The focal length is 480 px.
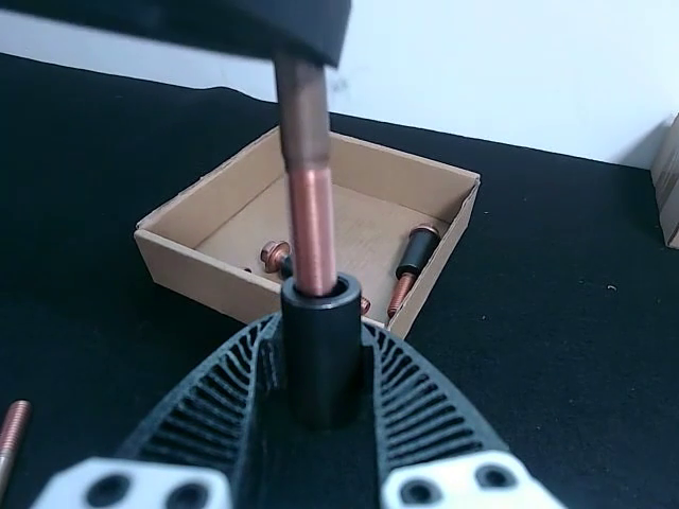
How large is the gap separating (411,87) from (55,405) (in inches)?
14.46

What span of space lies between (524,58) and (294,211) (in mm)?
374

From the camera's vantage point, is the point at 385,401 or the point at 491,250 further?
the point at 491,250

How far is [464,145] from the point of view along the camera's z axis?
0.44 m

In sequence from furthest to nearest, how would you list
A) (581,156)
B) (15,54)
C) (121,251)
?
1. (15,54)
2. (581,156)
3. (121,251)

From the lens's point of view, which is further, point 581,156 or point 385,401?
point 581,156

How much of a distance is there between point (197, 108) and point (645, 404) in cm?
44.6

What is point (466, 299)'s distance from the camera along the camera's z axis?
29.6cm

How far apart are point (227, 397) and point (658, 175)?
41.3 cm

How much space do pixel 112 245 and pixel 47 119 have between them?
0.22 meters

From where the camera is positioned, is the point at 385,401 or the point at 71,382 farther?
the point at 71,382

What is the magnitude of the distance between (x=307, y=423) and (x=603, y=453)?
178 mm

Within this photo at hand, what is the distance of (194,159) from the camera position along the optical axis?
16.14 inches

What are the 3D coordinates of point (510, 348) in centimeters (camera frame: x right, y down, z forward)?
(9.0, 5.2, 26.9)

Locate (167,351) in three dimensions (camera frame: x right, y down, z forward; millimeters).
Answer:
(-99, 52, 259)

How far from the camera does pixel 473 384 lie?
250mm

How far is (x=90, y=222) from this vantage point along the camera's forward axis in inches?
13.49

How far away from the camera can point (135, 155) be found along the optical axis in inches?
16.27

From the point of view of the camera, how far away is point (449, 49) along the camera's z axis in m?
0.41

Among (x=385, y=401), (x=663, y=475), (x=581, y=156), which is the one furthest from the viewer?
(x=581, y=156)

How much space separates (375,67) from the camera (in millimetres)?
440

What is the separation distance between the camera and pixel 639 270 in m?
0.32

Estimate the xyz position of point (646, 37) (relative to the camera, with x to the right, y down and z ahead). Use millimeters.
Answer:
(223, -164, 360)
